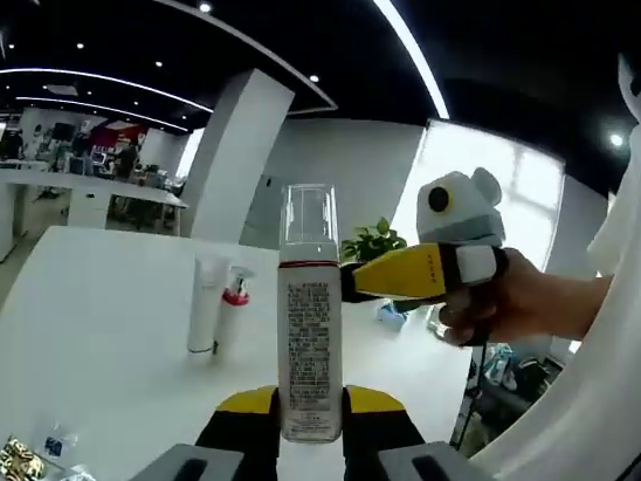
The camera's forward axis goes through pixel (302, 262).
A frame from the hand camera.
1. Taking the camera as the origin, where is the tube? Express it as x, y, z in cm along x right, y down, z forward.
(-14.5, 4.7, 33.6)
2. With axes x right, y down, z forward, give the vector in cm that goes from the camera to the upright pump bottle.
(0.2, 2.2, 9.9)
